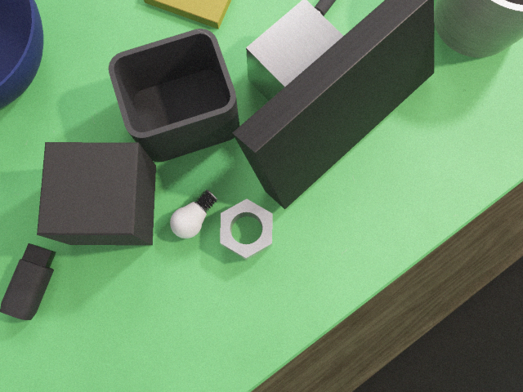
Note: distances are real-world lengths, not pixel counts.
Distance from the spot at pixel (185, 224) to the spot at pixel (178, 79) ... 0.125 m
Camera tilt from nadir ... 12°
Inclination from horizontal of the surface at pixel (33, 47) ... 85°
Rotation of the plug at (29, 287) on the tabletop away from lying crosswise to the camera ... 72°
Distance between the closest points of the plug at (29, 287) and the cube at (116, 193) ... 0.010 m
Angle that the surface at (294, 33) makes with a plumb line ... 90°
